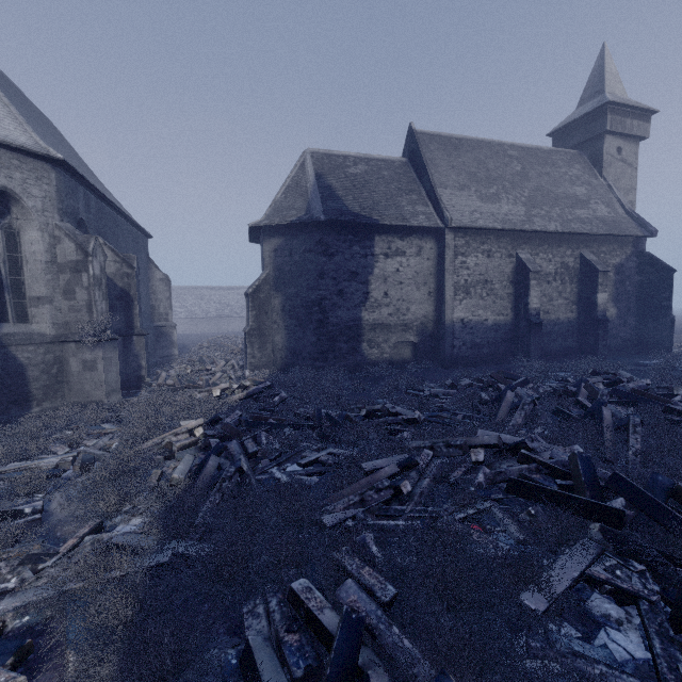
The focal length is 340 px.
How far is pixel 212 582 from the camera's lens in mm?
3531

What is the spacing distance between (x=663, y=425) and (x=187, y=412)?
35.9ft

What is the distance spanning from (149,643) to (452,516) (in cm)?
325

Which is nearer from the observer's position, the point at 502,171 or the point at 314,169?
the point at 314,169

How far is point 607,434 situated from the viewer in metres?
6.78

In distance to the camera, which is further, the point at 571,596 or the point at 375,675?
the point at 571,596

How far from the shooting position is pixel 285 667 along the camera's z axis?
2.82 metres

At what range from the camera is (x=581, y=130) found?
22562mm

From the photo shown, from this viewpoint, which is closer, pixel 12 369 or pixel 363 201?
pixel 12 369

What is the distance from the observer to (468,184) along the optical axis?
723 inches

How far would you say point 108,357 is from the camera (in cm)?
1045

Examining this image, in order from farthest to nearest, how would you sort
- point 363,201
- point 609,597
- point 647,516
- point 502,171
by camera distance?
point 502,171, point 363,201, point 647,516, point 609,597

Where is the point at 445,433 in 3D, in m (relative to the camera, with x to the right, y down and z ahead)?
(2.23, 1.96, 7.23)

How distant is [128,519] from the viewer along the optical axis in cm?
482

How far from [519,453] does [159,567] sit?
17.1 ft

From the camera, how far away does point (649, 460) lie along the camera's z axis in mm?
5797

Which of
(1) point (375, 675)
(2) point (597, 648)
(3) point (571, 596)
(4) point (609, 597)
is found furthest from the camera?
(4) point (609, 597)

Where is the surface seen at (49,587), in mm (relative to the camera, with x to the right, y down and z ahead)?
(-2970, 2514, 3475)

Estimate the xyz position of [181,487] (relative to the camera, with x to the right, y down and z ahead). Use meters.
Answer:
(-2.39, 2.19, 5.11)

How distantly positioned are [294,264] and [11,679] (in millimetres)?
14973

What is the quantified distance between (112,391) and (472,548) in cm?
1096

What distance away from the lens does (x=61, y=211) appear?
10.4 metres

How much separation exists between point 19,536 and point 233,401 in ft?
20.2
